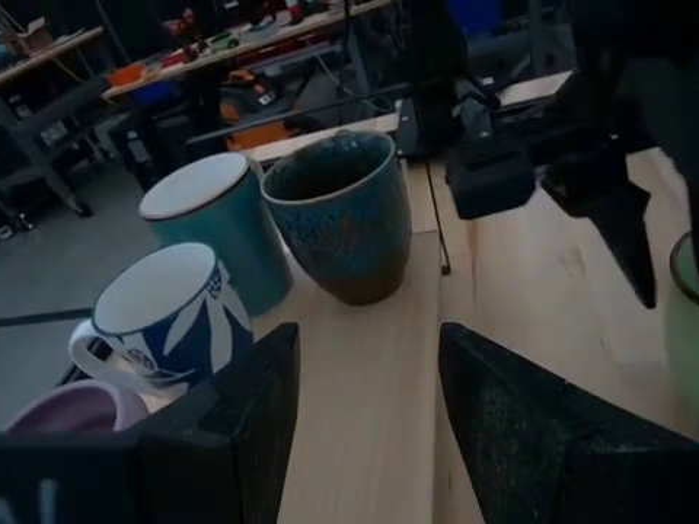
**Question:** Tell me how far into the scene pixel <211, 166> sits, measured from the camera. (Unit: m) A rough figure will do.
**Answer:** approx. 0.39 meters

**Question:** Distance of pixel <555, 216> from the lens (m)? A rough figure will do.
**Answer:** approx. 0.46 meters

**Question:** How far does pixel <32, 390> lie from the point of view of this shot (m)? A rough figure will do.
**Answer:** approx. 1.97 meters

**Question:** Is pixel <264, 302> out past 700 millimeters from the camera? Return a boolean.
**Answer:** false

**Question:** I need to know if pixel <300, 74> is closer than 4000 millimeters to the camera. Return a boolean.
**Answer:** true

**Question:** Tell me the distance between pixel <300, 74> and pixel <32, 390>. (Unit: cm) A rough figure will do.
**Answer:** approx. 255 centimeters

